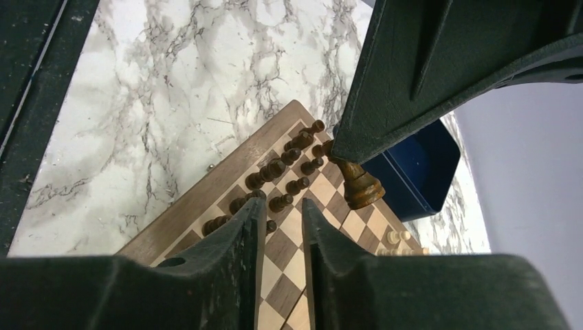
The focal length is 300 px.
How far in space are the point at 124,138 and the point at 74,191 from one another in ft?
0.197

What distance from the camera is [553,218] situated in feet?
1.744

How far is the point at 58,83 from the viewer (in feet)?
0.828

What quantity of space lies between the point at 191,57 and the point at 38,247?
23.1 cm

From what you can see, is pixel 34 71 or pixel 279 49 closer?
pixel 34 71

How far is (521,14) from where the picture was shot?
103 millimetres

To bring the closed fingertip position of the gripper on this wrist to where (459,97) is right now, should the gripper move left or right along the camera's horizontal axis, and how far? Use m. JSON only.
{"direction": "right", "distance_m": 0.065}

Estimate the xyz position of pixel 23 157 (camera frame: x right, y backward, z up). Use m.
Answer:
(-0.204, -0.222, 0.007)

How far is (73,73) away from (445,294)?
326mm

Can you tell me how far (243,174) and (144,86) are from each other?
13.2 cm

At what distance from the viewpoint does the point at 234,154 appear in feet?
0.976

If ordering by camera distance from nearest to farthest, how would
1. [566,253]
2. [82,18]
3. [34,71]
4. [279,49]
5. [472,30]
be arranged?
[472,30]
[34,71]
[82,18]
[279,49]
[566,253]

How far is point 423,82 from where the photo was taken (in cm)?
11.0

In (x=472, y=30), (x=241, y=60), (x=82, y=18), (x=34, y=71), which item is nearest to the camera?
(x=472, y=30)

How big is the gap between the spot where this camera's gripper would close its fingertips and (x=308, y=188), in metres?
0.188

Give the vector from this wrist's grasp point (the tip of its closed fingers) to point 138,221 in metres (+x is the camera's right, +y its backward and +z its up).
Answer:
(-0.126, -0.103, -0.027)

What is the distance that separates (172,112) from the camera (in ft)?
0.990

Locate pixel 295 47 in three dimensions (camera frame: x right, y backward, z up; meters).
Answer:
(0.004, -0.449, 0.180)

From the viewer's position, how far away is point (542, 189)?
0.555m

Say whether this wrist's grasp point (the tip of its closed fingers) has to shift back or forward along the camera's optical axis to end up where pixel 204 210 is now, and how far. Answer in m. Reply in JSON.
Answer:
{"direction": "forward", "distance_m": 0.112}

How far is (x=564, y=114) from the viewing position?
551mm

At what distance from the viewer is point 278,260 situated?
28.5 centimetres

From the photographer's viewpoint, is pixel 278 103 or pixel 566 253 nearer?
pixel 278 103

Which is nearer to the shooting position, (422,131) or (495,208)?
(422,131)

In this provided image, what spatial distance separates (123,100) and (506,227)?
68.7 cm

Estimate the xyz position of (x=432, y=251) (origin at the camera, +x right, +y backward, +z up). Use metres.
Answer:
(0.221, -0.472, -0.134)

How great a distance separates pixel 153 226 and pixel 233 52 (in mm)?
240
